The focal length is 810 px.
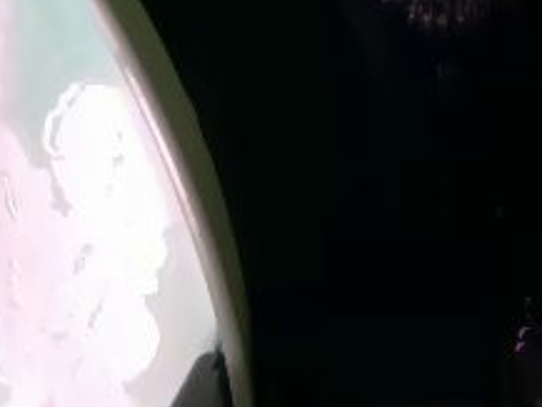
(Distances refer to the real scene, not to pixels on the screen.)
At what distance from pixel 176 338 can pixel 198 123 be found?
0.026 m

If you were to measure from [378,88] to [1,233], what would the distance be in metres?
0.051

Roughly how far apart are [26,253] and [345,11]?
0.050 metres

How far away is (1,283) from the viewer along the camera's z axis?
0.343ft

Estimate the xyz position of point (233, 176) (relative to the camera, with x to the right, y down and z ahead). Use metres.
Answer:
(-0.004, -0.003, 0.089)

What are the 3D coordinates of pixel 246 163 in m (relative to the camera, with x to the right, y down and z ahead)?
(-0.003, -0.005, 0.088)

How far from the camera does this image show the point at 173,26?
0.276ft

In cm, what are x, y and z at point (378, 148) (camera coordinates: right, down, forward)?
(1.1, -0.6, 8.4)

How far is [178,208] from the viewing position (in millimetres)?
89

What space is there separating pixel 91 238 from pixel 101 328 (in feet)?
0.041

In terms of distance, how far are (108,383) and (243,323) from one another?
2.8cm

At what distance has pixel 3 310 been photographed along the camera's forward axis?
10.6 centimetres

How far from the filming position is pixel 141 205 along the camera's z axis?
0.092 metres

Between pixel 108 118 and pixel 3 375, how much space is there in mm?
43

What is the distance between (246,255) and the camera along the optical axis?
9.2 cm

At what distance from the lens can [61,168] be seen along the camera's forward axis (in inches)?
3.68

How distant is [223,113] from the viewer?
0.087m

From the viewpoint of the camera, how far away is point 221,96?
0.086 metres
